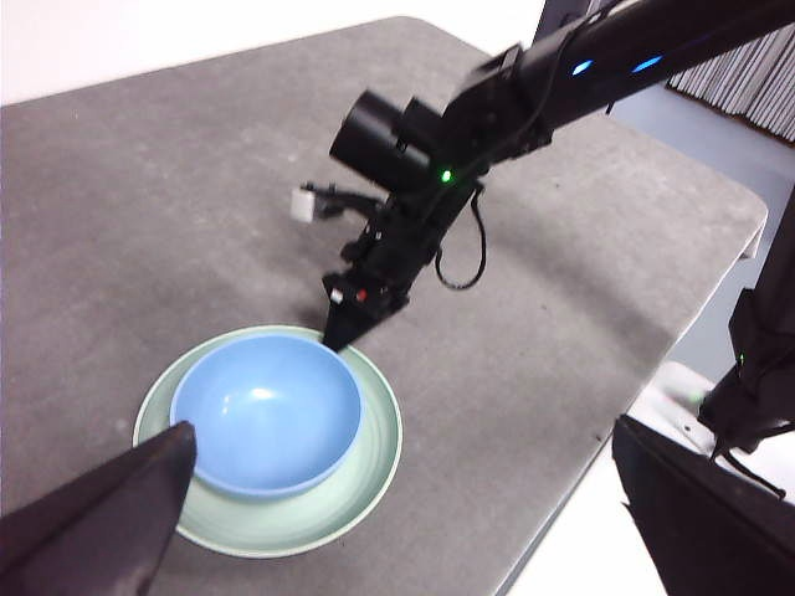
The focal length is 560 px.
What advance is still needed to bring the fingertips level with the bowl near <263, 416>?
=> About 30.0 centimeters
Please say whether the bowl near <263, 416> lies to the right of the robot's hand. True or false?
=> False
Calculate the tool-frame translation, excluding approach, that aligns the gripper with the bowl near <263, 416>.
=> Left: 12.0 centimeters and down: 18.5 centimeters
